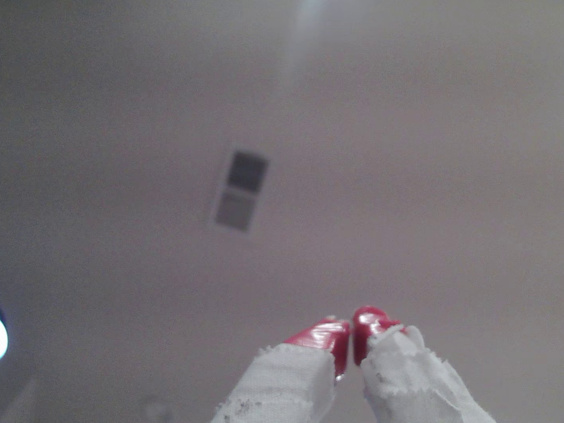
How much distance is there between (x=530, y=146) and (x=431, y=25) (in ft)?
0.855

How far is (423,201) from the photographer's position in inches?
29.64

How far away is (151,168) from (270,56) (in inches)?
10.27

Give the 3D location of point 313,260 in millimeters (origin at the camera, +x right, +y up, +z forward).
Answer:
(50, -78, 780)

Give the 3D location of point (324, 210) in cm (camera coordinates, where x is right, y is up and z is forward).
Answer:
(6.5, 0.1, 76.7)

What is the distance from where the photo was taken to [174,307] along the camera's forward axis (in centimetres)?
80.7

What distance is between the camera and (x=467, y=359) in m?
0.794

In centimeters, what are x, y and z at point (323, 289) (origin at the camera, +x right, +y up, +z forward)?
(6.7, -12.7, 78.7)

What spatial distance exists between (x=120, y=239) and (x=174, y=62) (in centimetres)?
31.0

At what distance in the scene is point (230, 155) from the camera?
2.496 ft

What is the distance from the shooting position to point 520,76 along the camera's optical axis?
70.7cm

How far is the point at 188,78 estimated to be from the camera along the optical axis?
2.441 feet

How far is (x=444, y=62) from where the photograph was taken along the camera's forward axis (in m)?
0.714

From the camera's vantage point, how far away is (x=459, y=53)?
2.327ft

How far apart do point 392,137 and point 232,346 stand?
439mm

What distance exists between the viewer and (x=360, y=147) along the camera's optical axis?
74.7 centimetres

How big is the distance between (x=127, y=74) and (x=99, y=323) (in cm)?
44.7

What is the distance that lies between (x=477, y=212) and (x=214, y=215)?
428 millimetres
